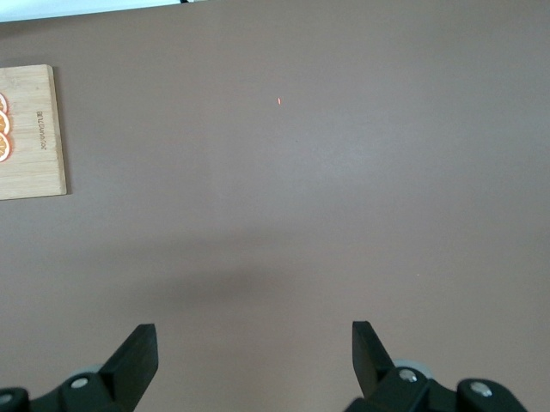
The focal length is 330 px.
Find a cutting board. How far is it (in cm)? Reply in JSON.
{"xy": [31, 156], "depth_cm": 61.1}
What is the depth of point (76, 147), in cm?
63.2
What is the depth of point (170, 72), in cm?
62.0
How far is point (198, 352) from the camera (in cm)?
65.0
